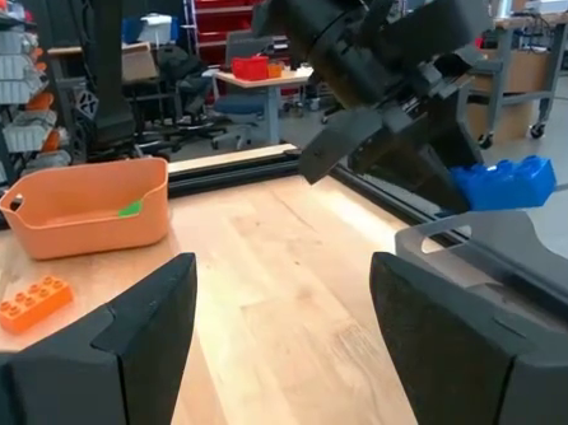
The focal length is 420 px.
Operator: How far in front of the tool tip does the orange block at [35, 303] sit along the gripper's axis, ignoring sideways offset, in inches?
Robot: 9.5 inches.
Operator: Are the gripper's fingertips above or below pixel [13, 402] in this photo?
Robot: Above.
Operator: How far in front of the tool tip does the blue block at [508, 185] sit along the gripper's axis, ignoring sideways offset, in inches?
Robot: 5.7 inches.
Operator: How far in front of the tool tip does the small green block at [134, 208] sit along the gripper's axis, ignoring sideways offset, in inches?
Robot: 15.2 inches.
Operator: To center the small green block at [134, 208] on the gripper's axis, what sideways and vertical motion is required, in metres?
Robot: 0.148 metres left and 0.138 metres down.
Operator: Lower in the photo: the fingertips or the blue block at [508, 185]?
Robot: The fingertips.
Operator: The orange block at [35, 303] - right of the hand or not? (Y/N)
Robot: N.
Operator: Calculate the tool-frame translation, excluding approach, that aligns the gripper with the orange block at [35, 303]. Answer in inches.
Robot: 8.4 inches left and 7.1 inches down.
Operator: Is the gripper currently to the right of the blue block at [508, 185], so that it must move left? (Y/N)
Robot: N.
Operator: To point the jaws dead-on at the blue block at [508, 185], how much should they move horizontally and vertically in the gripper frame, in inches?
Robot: 6.0 inches right and 1.0 inches down.
